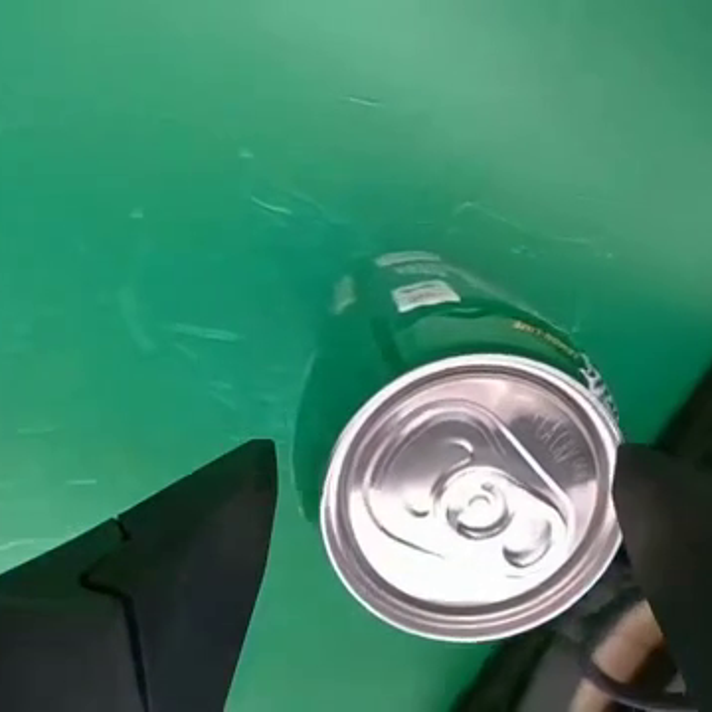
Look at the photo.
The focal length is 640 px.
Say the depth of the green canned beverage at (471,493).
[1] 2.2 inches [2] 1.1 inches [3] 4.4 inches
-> 3
